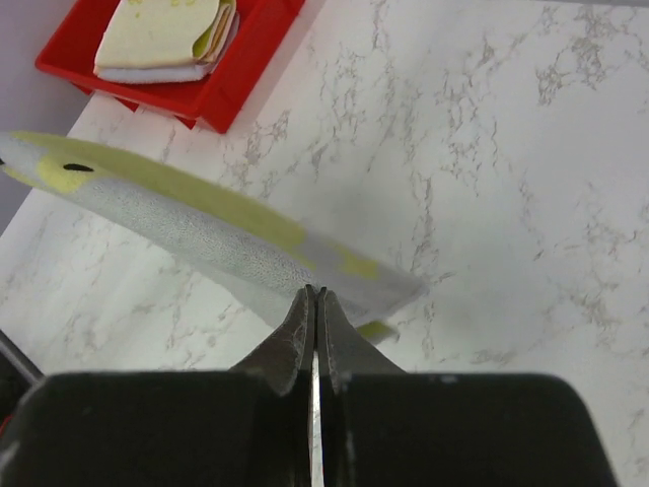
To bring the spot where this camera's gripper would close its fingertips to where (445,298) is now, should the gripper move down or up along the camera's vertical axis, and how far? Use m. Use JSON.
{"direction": "down", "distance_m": 0.033}

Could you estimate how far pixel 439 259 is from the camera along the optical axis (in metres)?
0.407

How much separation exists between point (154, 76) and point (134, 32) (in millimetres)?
102

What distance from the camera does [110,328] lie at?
53.6 centimetres

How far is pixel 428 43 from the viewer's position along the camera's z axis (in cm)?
50.1

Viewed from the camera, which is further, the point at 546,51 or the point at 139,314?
the point at 139,314

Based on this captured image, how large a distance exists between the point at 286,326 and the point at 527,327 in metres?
0.324

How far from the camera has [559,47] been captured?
0.436m

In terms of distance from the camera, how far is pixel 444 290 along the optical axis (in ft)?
1.295

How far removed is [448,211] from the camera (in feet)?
1.378

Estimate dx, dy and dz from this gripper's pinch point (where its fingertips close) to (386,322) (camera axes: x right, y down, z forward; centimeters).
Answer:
(6.8, 5.9, 25.7)

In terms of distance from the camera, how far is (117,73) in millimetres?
661

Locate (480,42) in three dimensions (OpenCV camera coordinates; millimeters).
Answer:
(190, -244, 474)

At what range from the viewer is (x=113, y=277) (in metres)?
0.564

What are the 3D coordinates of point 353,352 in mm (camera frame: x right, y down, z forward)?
(7, 24, 88)

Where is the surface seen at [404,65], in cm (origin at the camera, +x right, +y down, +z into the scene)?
(10.4, -22.8, 50.3)

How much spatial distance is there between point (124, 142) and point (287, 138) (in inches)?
12.20

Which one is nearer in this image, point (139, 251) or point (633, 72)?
point (633, 72)

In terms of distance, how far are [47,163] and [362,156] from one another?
33.7cm

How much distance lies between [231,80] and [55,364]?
465mm

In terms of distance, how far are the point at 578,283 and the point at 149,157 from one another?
1.946 feet

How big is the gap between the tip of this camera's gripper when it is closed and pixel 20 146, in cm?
20.2

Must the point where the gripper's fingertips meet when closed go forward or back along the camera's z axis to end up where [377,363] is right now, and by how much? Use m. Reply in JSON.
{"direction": "back", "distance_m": 0.068}

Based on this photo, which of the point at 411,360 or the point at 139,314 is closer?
the point at 411,360

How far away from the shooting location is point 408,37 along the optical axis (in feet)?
1.691

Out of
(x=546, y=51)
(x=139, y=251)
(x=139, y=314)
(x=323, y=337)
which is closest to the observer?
(x=323, y=337)

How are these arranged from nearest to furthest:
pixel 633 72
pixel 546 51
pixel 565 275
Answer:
pixel 565 275 < pixel 633 72 < pixel 546 51
